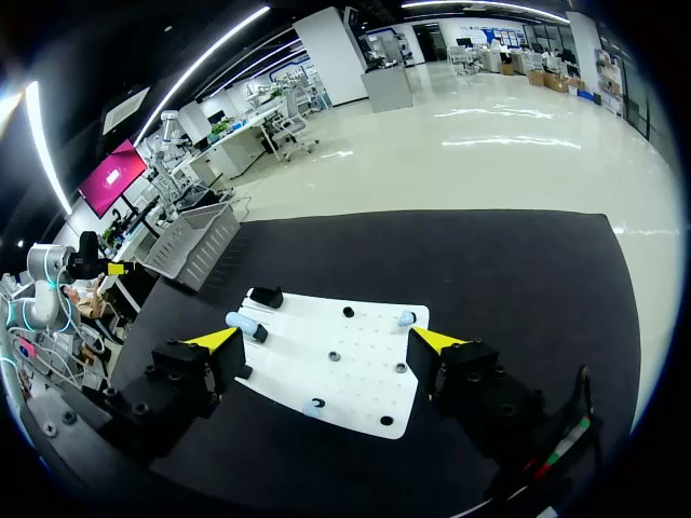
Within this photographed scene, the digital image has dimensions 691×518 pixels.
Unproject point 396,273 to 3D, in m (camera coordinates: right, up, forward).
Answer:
(0.088, -0.030, 0.305)

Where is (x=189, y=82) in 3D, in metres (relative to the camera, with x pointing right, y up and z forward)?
(-3.132, 3.719, 3.212)

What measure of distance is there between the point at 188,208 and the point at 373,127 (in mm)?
2578

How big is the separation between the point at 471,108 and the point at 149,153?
443.8 centimetres

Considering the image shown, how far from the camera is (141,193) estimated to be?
10.259 feet

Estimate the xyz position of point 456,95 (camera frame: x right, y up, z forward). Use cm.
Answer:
(215.5, 272.6, 284.7)

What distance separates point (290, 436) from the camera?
0.201 metres

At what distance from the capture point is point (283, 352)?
0.283 meters

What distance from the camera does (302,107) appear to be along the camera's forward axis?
4.218 m

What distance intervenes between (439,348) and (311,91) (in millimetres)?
5780

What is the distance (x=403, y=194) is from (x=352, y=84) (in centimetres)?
397.6

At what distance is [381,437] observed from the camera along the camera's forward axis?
17.3 cm

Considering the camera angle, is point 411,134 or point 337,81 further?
point 337,81

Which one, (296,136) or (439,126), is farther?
(296,136)

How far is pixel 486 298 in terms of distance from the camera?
228 millimetres

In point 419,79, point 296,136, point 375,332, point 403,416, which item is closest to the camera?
point 403,416

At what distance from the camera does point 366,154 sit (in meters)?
2.324

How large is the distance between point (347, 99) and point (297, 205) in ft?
12.260

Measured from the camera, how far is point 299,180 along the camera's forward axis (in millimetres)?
2489

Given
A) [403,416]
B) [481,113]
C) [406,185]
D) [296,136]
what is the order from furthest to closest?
1. [296,136]
2. [481,113]
3. [406,185]
4. [403,416]

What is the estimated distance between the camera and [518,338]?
17.8cm

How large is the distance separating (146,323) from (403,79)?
4.144m

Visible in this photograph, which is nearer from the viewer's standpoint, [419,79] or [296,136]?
[296,136]
